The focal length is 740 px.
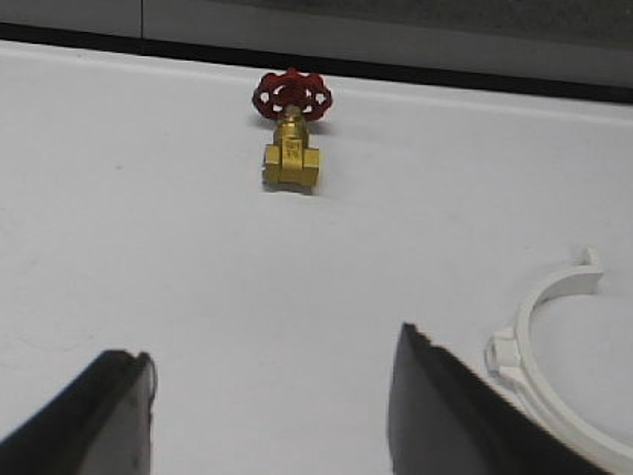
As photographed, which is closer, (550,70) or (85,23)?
(85,23)

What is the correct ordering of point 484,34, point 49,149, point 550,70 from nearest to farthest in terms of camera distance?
point 49,149 < point 484,34 < point 550,70

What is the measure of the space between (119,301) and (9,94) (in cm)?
18.3

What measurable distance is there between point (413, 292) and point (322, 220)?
2.77 inches

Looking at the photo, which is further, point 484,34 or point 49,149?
point 484,34

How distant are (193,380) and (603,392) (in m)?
0.214

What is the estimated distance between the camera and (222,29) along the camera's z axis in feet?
1.710

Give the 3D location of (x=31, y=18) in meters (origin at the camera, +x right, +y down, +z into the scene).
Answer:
(-0.200, -0.153, 0.511)

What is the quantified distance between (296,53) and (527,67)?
0.169 meters

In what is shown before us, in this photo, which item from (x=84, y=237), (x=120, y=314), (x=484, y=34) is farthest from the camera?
(x=484, y=34)

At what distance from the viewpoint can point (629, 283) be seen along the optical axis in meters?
0.459

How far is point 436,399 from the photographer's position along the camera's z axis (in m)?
0.106

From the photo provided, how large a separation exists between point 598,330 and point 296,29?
277 millimetres

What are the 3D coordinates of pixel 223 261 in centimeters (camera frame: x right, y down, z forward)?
(-5.3, 1.4, 42.0)

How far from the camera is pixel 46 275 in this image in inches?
15.48

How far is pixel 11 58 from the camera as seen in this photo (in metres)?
0.502

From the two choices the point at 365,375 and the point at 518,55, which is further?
the point at 518,55

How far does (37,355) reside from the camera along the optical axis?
14.26 inches

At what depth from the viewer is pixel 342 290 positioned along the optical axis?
1.380 feet

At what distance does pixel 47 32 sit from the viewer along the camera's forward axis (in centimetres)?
52.1

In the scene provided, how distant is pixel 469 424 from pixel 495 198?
40.8 cm

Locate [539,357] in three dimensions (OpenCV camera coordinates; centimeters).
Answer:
(12.0, 6.4, 41.3)

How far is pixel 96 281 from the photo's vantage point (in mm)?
396
